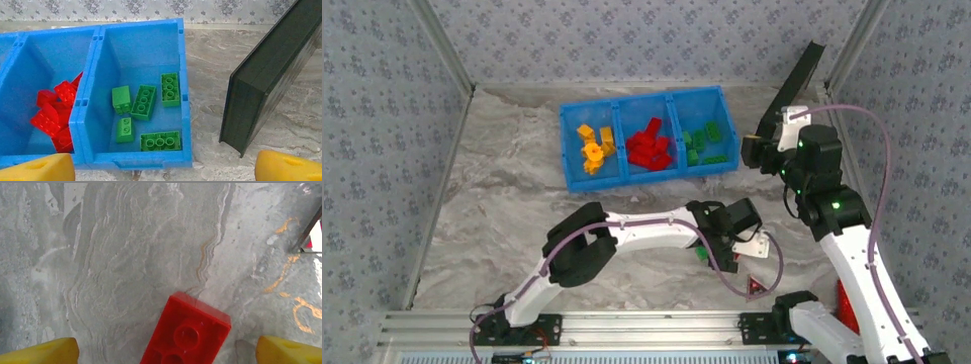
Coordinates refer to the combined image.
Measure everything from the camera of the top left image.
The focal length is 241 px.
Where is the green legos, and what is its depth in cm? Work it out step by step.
Pixel: (144, 101)
Edges: (139, 120), (149, 85)
Size in the image = √((149 − 139)² + (120 − 85)²) = 36 px
Physical size ≈ 6.9 cm
Distance = focal length × physical size / size in the image = 241 × 6.9 / 36 = 46.2 cm
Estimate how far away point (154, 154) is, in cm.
33.8
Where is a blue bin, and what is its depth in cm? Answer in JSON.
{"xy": [140, 45], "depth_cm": 47.0}
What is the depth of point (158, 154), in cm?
33.8
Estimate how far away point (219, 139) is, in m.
0.387
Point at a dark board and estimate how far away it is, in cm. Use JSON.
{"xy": [284, 48], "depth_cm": 27.8}
